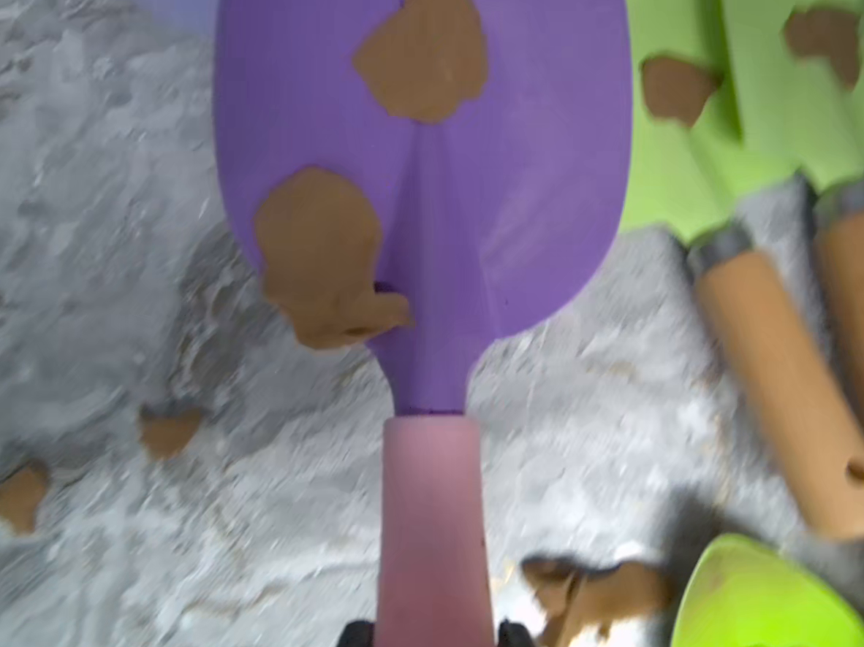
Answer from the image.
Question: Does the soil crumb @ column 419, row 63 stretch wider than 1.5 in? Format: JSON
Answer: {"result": false}

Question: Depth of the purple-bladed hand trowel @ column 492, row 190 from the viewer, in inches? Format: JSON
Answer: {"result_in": 3.6}

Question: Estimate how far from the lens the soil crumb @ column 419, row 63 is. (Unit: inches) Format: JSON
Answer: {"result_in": 3.4}

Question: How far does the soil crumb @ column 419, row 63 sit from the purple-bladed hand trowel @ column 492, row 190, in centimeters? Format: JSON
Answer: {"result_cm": 2.4}

